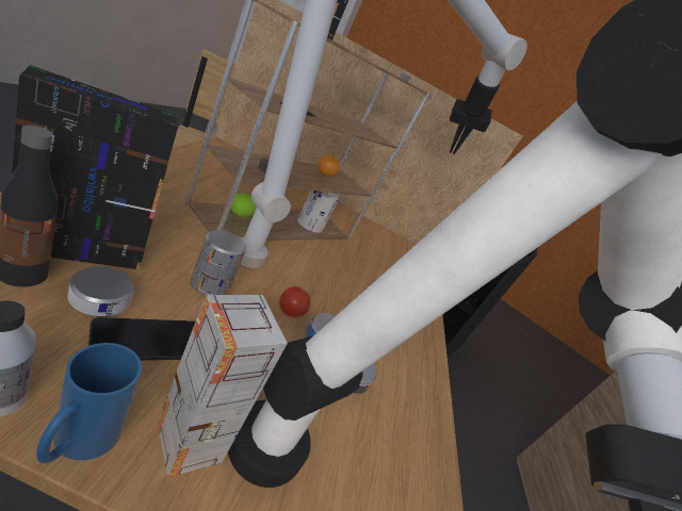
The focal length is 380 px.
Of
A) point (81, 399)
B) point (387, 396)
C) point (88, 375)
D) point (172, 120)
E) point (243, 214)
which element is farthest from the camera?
point (243, 214)

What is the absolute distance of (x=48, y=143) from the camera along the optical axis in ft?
1.580

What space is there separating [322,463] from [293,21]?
0.711 m

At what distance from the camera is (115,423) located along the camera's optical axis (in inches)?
16.20

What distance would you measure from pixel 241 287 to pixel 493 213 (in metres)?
0.603

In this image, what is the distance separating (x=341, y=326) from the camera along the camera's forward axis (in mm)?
383

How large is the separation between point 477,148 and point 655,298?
1048 mm

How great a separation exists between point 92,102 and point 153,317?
1.067 ft

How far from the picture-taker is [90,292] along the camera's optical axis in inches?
22.09

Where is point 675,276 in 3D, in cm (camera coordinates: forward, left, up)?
(32.1, -27.8, -1.7)

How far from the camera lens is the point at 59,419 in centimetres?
35.4

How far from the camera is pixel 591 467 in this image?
310mm

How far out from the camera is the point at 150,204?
62.9cm

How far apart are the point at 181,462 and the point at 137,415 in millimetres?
95

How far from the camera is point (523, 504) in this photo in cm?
158.3

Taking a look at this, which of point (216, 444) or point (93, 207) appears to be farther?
point (93, 207)

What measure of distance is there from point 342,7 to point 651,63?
70.8 cm

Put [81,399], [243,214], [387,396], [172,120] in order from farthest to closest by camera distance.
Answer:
1. [243,214]
2. [387,396]
3. [172,120]
4. [81,399]

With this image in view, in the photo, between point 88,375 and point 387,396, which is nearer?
point 88,375

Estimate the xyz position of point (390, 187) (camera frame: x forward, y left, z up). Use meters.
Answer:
(1.400, -0.180, 0.246)

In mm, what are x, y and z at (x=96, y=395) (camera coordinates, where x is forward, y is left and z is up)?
(369, 235, -134)

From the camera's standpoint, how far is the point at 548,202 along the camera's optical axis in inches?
10.09
